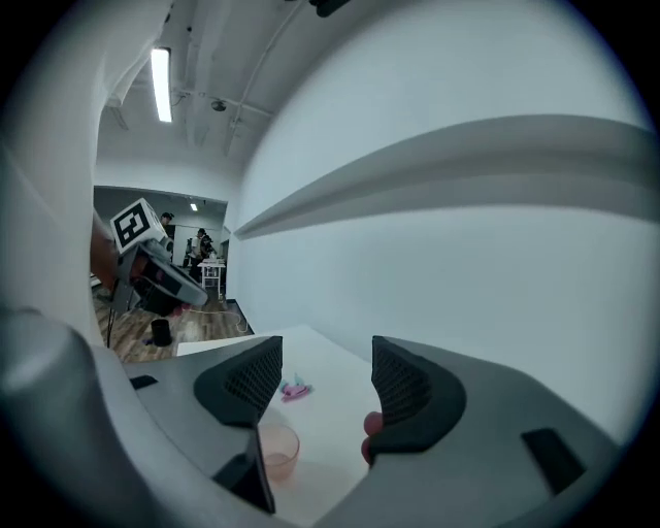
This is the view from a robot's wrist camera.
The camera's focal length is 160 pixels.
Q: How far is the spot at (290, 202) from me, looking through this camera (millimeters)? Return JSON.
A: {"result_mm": 1014}
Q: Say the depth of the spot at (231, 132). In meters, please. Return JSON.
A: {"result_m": 2.064}
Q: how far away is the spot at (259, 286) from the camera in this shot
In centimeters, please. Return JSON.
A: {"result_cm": 172.2}
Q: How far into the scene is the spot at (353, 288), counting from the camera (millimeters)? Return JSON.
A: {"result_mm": 666}
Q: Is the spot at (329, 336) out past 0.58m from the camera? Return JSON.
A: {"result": true}
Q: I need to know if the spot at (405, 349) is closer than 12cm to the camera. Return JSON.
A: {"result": true}
